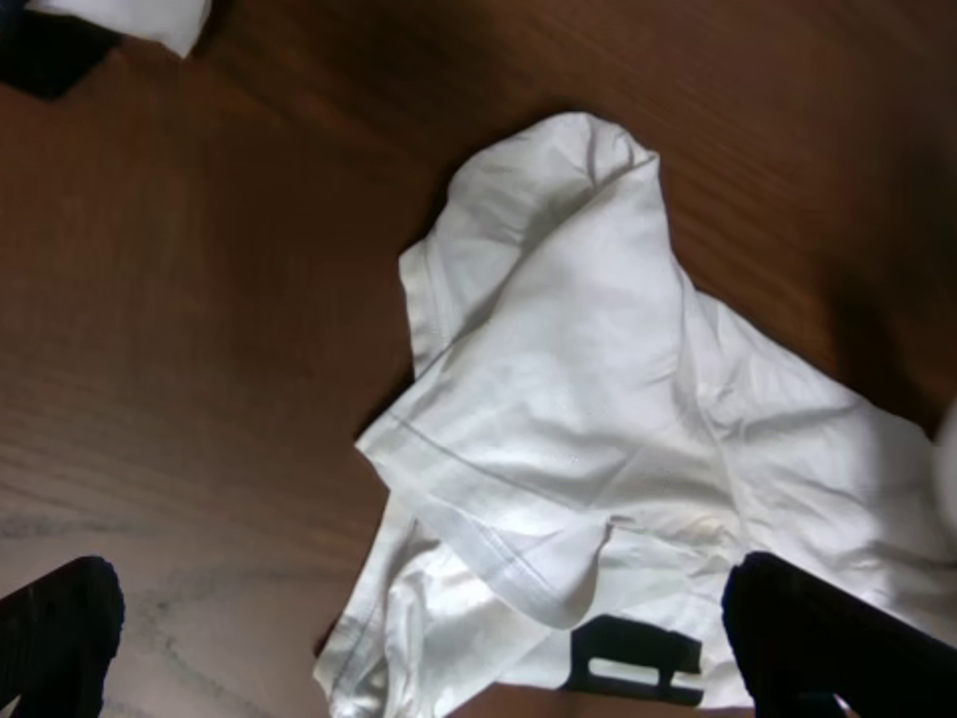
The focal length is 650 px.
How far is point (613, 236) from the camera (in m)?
0.306
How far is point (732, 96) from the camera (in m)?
0.369
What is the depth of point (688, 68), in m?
0.359
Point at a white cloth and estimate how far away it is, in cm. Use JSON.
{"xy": [613, 445], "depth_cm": 31.5}
